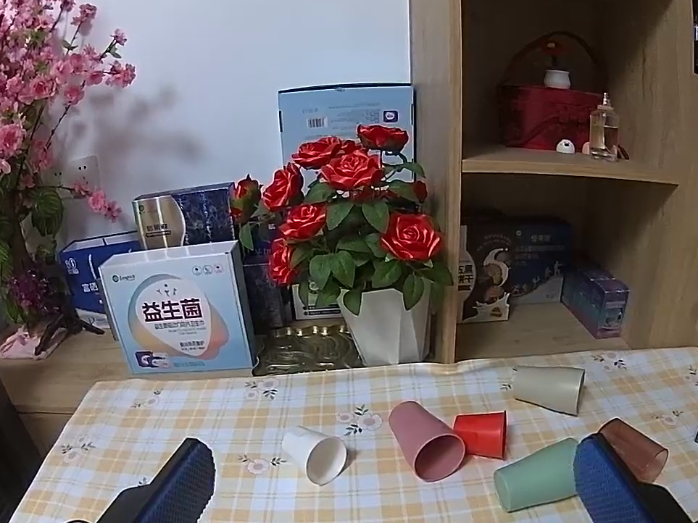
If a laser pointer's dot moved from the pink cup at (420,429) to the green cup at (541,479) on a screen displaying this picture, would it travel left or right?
right
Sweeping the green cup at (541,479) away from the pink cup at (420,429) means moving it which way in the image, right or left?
right
